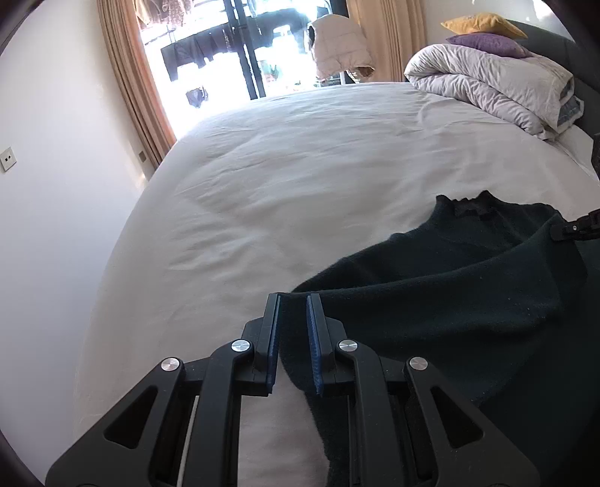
Query: What's the camera depth reading for the spot at (407, 368), in centimeters?
Result: 6.3 centimetres
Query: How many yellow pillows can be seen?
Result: There is one yellow pillow.
Query: How far away from the viewer does the spot at (179, 72) sit, in centimeters?
Result: 189.6 centimetres
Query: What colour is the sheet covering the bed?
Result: The sheet is white.
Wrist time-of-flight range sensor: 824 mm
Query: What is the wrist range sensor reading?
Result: The wrist range sensor reads 824 mm.
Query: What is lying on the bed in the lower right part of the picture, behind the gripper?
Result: It is a dark long-sleeved garment, like a sweater.
Query: Give the depth of the sweater at (450, 299) relative to the camera. Answer in centimeters.
Result: 14.6 centimetres
